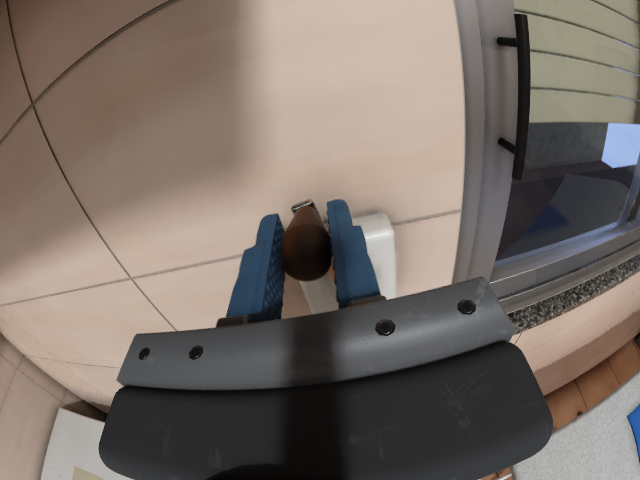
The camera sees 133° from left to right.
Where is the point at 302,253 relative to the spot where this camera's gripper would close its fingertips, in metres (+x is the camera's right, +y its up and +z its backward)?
(0.000, -0.016, 0.036)

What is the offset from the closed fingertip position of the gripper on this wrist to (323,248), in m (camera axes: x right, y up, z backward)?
(0.009, -0.014, 0.033)

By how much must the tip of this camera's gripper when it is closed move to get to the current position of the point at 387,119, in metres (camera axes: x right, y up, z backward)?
(0.053, 0.071, -0.016)

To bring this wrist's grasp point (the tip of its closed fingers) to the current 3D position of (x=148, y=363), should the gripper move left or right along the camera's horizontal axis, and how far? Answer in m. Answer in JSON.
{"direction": "left", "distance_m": 0.043}

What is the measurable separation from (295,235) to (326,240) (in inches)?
0.57

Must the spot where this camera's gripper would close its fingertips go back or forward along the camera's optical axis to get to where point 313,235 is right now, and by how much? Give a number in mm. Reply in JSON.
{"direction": "back", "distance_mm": 31}

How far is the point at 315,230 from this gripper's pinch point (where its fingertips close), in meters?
0.03

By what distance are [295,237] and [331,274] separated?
0.07 meters

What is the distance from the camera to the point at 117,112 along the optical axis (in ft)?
0.49

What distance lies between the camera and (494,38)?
0.14 metres

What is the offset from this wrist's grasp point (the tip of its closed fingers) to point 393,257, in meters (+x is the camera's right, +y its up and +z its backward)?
(0.064, -0.024, -0.053)

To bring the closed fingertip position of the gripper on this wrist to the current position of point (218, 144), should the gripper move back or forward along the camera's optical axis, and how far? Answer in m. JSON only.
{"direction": "forward", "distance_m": 0.021}

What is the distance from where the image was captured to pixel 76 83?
0.416 feet

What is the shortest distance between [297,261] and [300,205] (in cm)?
4.6

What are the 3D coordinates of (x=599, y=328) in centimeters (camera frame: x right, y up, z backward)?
(82.6, -26.2, -48.5)

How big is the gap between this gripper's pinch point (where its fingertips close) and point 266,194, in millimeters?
62

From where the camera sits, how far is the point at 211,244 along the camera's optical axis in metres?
0.23

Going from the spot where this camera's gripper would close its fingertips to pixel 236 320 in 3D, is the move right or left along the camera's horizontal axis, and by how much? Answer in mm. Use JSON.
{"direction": "left", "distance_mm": 20}

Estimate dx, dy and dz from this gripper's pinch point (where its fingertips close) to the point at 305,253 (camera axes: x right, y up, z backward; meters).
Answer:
(0.001, -0.016, 0.036)

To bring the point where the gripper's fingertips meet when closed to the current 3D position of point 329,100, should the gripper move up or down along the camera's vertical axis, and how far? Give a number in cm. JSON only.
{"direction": "up", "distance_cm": 7.9}
